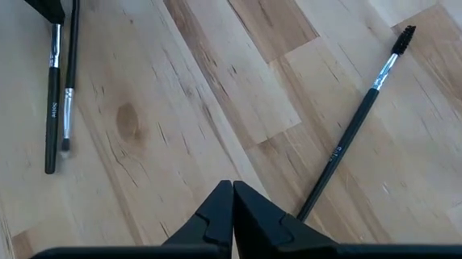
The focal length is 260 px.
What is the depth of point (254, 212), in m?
0.08
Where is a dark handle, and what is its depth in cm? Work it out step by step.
Pixel: (54, 77)
Endpoints: (50, 174), (54, 68)
Size in pixels = sqrt((54 - 50)**2 + (174 - 68)**2) = 106 px
Physical size ~ 8.3 cm
Depth = focal length * physical size / size in pixels = 260 * 8.3 / 106 = 20.4 cm
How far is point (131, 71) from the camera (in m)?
0.20
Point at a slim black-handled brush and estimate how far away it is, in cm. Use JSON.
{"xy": [405, 36], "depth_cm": 17.4}
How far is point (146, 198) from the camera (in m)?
0.18
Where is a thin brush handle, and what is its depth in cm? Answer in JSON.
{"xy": [364, 107], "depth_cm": 16.9}
